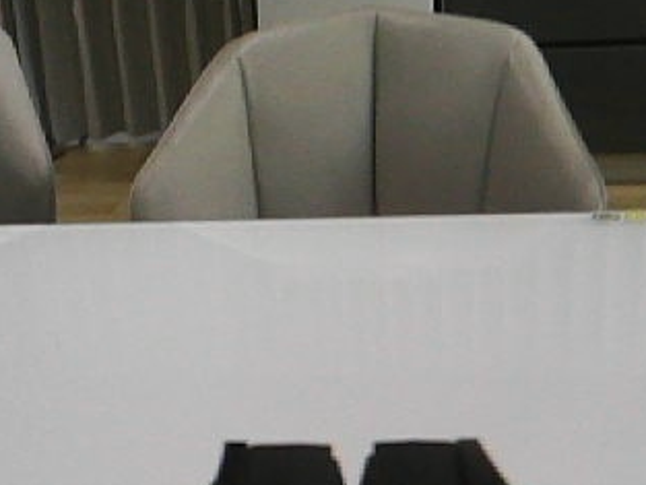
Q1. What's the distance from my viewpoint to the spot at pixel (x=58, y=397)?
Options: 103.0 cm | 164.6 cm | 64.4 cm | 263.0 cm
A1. 64.4 cm

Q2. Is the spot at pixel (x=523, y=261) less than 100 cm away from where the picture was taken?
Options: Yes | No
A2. Yes

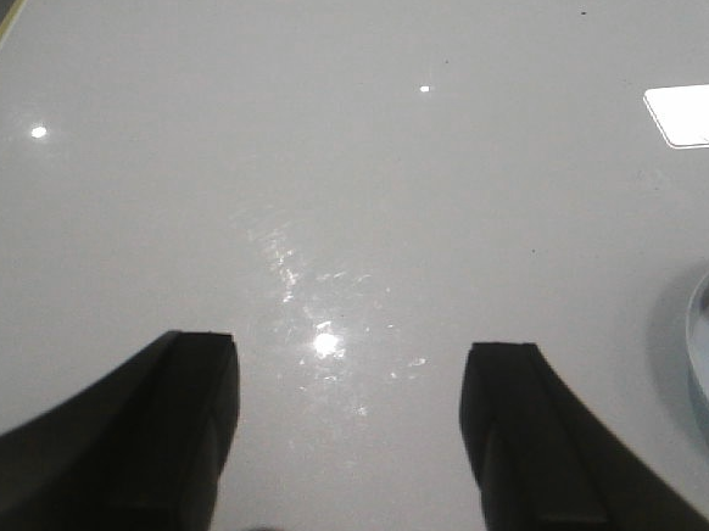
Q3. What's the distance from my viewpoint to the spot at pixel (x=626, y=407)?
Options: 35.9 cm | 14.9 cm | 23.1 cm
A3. 35.9 cm

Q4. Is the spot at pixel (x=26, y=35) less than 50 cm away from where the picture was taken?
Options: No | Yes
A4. No

